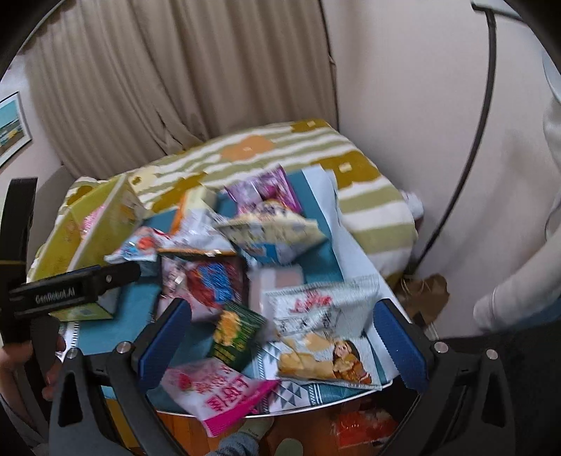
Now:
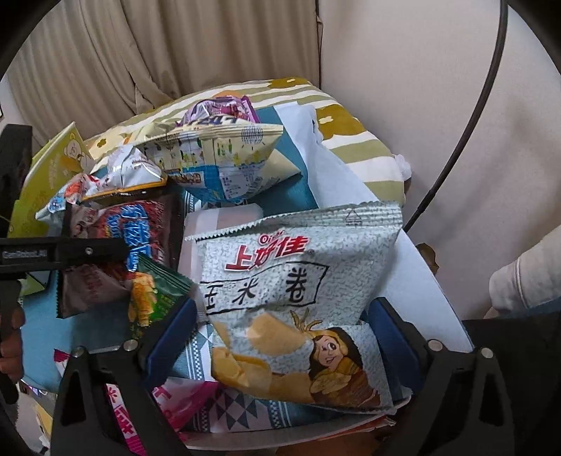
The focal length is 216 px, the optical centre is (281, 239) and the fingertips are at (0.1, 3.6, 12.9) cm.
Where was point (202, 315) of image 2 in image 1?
[272, 336]
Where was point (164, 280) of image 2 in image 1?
[246, 317]
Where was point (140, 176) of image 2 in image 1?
[216, 243]
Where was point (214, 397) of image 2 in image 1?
[272, 388]
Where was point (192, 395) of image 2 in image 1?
[260, 386]
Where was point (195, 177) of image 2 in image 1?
[258, 249]
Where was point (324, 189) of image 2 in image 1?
[343, 258]
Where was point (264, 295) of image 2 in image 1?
[312, 324]
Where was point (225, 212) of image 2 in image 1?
[279, 271]
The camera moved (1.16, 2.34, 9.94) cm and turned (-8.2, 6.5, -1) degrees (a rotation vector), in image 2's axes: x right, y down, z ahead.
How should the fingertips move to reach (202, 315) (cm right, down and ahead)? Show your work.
Same point in image 1: (272, 336)
Lens distortion: too large to triangulate
Depth ≈ 14.3 cm
Right of the camera ≈ -5.7 cm
Down from the camera ≈ 5.5 cm
From the fingertips = (right, down, depth) - fingertips = (-5.7, 5.5, 14.3) - (0.1, 3.6, 12.9) = (-5.8, 1.9, 1.4) cm
Between the fingers? no
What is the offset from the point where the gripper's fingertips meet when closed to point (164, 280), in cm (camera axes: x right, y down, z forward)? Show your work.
Same point in image 1: (246, 317)
Lens distortion: too large to triangulate
Depth ≈ 12.8 cm
Right of the camera ≈ -7.9 cm
Down from the camera ≈ 2.7 cm
From the fingertips = (right, down, depth) - fingertips = (-7.9, 2.7, 12.8) - (0.1, 3.6, 12.9) = (-8.0, -0.9, -0.1) cm
Between the fingers? no
